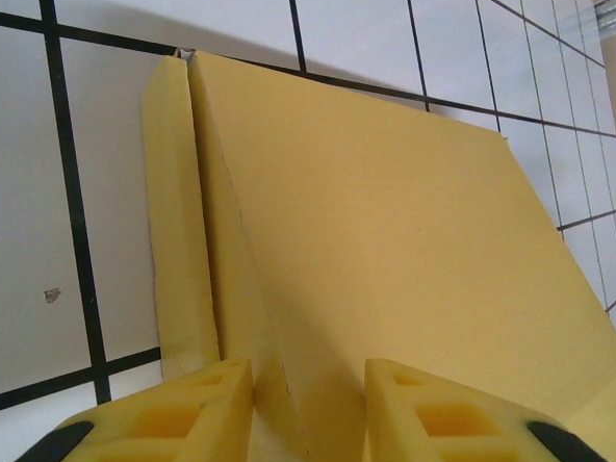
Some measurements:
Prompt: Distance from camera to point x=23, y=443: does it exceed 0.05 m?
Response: Yes

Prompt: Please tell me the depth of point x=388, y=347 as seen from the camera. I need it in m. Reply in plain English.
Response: From the viewpoint of this photo, point x=388, y=347 is 0.108 m away.

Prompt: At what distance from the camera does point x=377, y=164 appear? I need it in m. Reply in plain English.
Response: The camera is separated from point x=377, y=164 by 0.137 m.

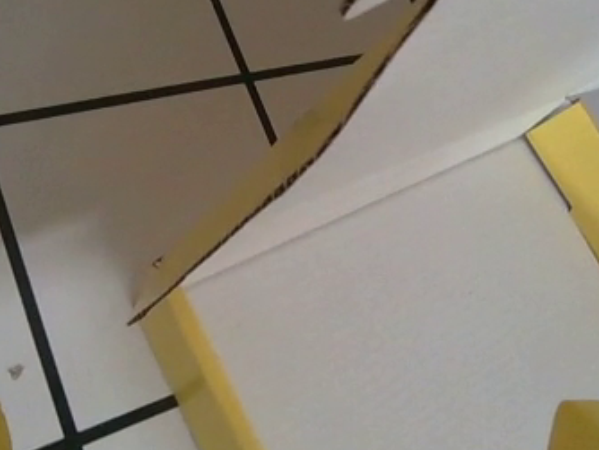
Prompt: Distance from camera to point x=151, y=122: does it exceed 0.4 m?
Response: No

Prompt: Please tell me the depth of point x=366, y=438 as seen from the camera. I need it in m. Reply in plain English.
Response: From the viewpoint of this photo, point x=366, y=438 is 0.241 m away.

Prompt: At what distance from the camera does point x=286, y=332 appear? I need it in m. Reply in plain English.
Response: The camera is separated from point x=286, y=332 by 0.240 m.

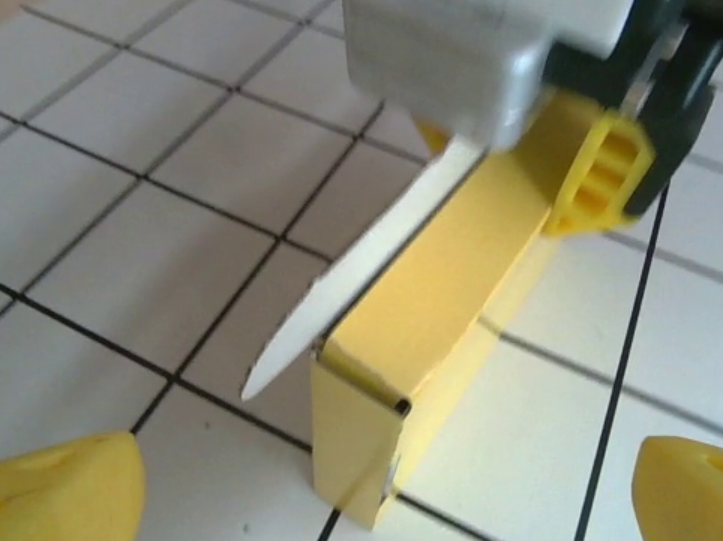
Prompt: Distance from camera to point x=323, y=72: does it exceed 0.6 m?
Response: No

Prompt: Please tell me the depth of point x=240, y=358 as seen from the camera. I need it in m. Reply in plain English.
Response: From the viewpoint of this photo, point x=240, y=358 is 0.303 m away.

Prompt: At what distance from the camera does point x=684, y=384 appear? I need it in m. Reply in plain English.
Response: The camera is separated from point x=684, y=384 by 0.305 m.

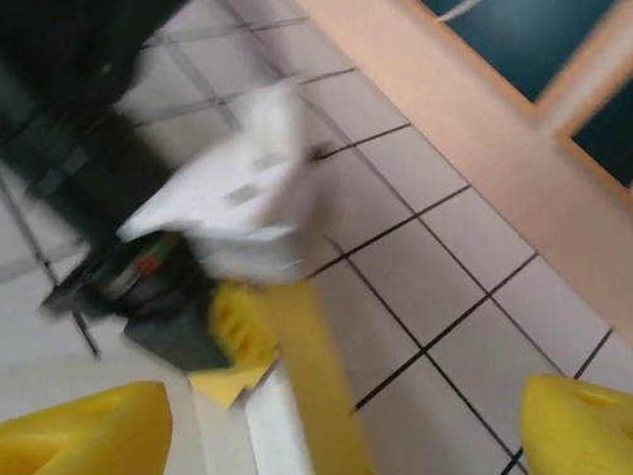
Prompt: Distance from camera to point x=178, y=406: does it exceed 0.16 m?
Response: Yes

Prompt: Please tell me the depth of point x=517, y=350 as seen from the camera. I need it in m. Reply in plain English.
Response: From the viewpoint of this photo, point x=517, y=350 is 0.422 m away.

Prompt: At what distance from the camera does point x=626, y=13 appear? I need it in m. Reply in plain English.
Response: The camera is separated from point x=626, y=13 by 0.372 m.

